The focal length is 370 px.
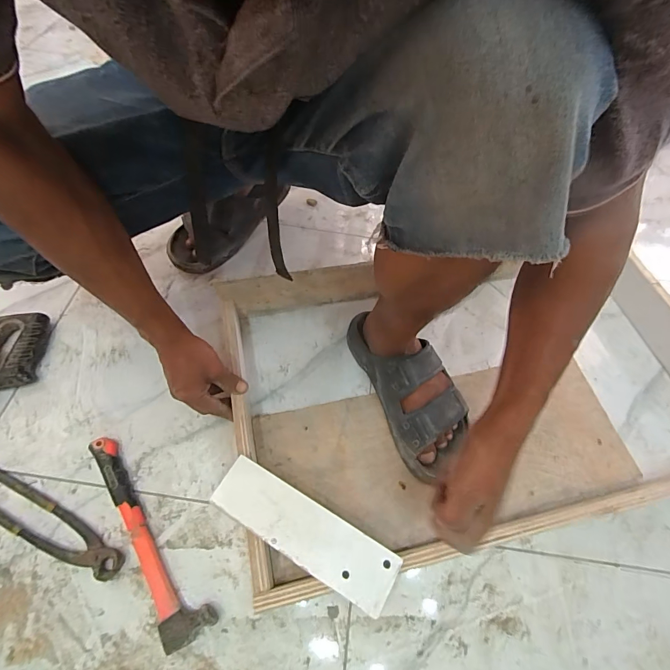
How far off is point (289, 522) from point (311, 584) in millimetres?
67

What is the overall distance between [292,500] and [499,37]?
421mm

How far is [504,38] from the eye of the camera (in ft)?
0.513

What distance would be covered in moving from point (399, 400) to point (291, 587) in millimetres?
246

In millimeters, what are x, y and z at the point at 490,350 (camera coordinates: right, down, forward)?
(255, 26, 609)

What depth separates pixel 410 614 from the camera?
428 millimetres

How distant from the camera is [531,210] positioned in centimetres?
19.0

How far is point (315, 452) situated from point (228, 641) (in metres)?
0.220

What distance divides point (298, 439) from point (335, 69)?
1.384 ft

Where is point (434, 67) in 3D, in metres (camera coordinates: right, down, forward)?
(0.045, -0.120, 0.169)

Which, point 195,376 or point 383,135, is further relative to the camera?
point 195,376

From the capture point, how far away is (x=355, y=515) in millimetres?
465

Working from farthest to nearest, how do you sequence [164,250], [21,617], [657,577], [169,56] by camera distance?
1. [164,250]
2. [657,577]
3. [21,617]
4. [169,56]

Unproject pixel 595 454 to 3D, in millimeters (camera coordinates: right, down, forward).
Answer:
(367, 169, 520)

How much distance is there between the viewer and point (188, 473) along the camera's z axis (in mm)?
490

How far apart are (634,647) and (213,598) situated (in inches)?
19.15

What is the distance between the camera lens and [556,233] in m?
0.189

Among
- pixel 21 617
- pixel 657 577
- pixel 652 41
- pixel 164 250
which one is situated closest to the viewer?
pixel 652 41

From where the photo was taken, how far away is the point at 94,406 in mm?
525

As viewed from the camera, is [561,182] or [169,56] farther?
[169,56]

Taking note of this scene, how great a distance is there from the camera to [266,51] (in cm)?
17.8

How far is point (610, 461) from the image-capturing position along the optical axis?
0.517 meters
